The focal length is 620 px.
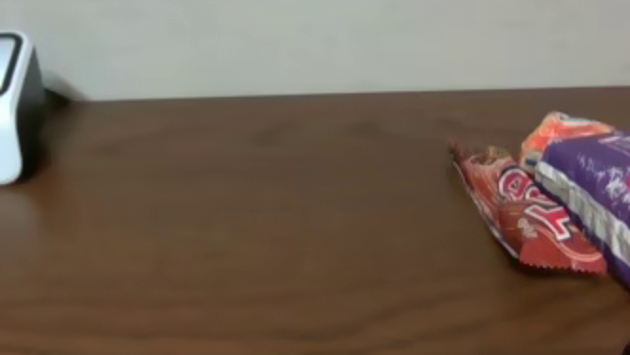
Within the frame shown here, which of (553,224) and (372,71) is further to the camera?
(372,71)

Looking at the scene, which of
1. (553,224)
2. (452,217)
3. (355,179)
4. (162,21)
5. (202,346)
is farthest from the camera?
(162,21)

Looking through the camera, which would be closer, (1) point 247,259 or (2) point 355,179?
(1) point 247,259

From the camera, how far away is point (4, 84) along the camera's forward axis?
455 mm

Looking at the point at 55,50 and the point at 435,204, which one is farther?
the point at 55,50

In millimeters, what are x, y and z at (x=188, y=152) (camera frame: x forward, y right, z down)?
(517, -107, -21)

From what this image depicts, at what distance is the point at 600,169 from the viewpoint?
38.7 cm

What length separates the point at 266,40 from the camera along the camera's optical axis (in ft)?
1.945

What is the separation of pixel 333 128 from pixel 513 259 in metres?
0.218

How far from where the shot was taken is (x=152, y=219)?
431 mm

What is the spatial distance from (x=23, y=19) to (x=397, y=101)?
1.188 ft

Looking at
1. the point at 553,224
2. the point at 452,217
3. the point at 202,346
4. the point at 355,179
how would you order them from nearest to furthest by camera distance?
the point at 202,346, the point at 553,224, the point at 452,217, the point at 355,179

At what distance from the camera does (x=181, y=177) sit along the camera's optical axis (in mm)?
482

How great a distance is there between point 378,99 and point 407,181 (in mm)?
158

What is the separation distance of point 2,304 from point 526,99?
0.496m

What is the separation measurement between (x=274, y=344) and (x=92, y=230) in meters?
0.169

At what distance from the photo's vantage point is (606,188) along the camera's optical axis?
14.91 inches

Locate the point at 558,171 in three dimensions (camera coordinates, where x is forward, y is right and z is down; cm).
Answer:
(41.4, 16.1, -0.4)

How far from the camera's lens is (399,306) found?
356mm

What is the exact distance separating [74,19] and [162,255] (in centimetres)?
28.8

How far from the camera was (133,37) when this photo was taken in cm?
57.9

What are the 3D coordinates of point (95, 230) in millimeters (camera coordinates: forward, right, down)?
(419, -152, 37)

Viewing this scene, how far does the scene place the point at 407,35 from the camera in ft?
1.978
